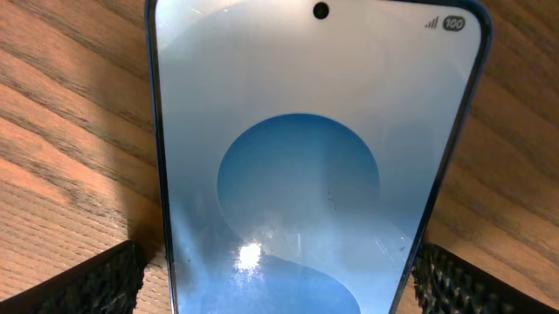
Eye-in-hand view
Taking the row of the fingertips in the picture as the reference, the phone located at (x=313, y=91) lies above it.
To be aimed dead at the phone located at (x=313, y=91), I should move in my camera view up.
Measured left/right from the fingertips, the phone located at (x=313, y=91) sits 8mm right.
